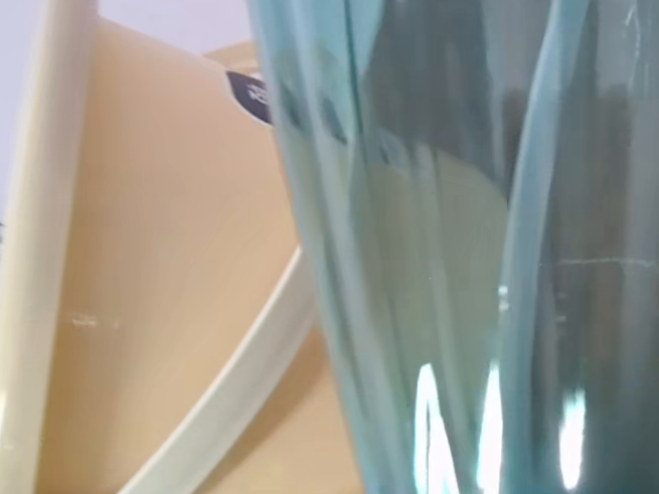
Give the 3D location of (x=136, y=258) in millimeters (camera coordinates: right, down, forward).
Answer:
(-49, 4, 210)

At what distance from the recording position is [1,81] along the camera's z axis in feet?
2.277

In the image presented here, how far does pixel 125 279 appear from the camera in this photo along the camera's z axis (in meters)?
0.209

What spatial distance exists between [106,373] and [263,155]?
0.253ft

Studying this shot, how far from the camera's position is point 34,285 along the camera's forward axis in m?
0.197

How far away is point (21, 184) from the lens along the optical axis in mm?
202

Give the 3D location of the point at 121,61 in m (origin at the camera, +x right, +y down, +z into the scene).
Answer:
(-0.054, -0.047, 0.224)

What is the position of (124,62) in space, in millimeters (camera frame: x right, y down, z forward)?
(-53, -47, 225)

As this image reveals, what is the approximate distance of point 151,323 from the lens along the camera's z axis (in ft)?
0.692

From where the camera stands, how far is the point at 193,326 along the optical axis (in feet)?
0.708

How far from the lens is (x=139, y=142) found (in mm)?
217

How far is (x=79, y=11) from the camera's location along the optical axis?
0.216 m

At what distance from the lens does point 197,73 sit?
0.243m
